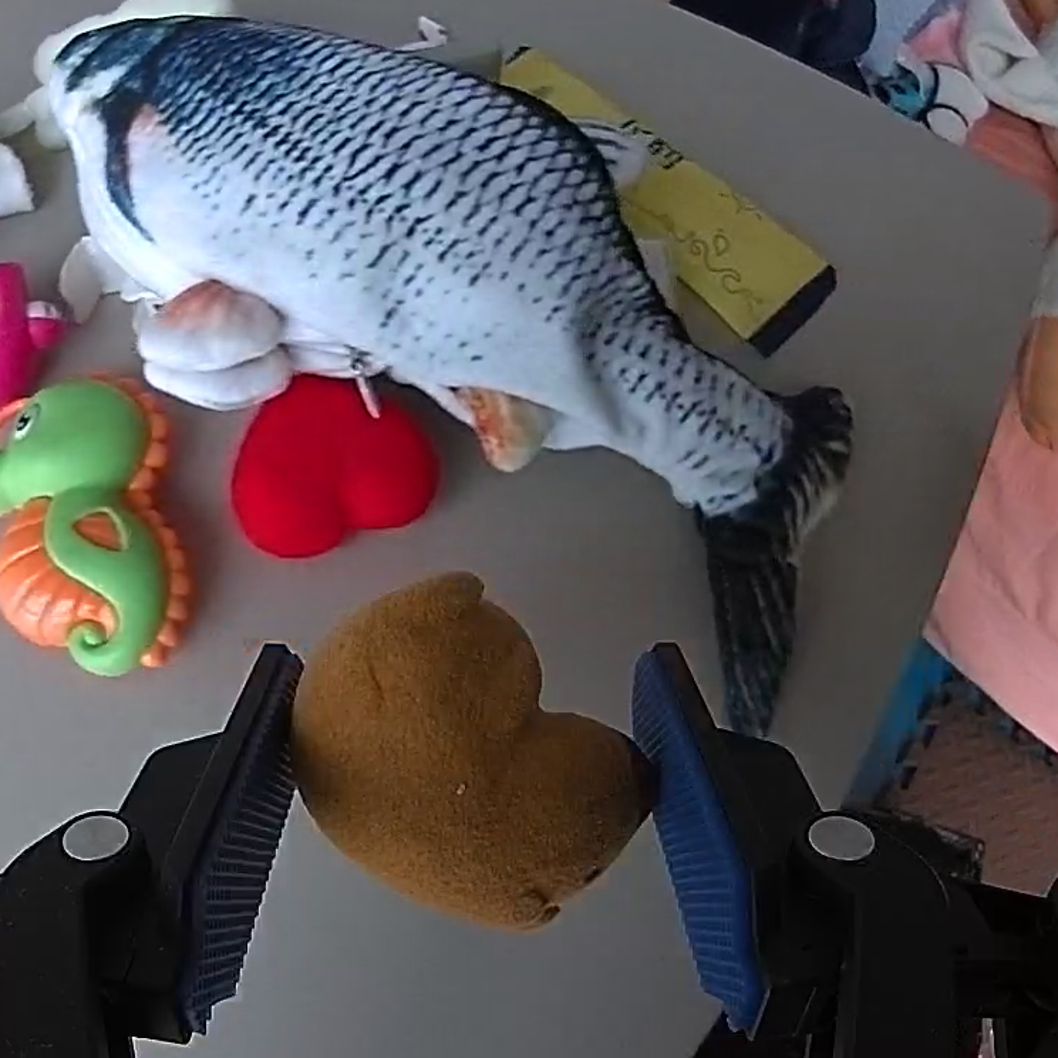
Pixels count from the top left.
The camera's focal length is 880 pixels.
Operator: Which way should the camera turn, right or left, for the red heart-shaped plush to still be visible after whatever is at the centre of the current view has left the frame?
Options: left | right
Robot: left
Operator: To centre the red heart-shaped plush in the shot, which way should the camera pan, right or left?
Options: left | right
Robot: left
